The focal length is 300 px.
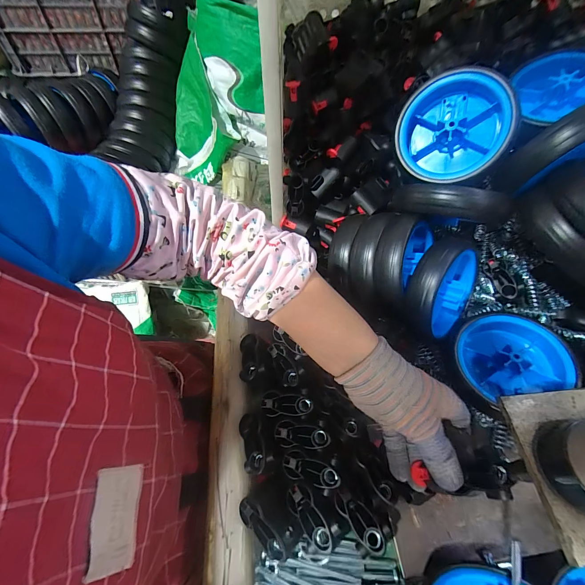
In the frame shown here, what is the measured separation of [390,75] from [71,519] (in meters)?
0.637

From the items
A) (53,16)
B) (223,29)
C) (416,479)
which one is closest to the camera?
(416,479)

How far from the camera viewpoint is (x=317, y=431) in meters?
0.334

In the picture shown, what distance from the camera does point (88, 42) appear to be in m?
0.722

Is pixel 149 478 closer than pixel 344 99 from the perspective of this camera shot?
Yes

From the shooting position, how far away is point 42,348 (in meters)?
0.193

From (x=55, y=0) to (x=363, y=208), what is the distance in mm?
854

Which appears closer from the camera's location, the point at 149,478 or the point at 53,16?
the point at 149,478

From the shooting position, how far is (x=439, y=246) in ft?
1.129

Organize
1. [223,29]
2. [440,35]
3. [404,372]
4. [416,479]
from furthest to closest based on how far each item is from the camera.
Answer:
[223,29] → [440,35] → [416,479] → [404,372]

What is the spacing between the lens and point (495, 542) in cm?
31.0

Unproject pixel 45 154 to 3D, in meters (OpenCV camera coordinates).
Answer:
(-0.175, -0.098, 0.209)

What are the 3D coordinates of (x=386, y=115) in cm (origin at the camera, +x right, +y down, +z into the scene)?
(14.8, -27.9, 46.7)

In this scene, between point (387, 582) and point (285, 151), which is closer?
point (387, 582)

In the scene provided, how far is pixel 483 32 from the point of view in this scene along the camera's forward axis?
0.419m

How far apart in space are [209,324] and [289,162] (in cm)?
65.6

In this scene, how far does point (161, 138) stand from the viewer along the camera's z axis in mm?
688

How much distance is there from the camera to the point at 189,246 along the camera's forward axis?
0.273m

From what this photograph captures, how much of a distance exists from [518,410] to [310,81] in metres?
0.491

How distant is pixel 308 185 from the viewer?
1.502 feet

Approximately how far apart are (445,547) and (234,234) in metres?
0.382

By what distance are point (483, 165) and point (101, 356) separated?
43.5 cm

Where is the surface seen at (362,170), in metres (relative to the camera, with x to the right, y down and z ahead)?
(0.115, -0.199, 0.484)
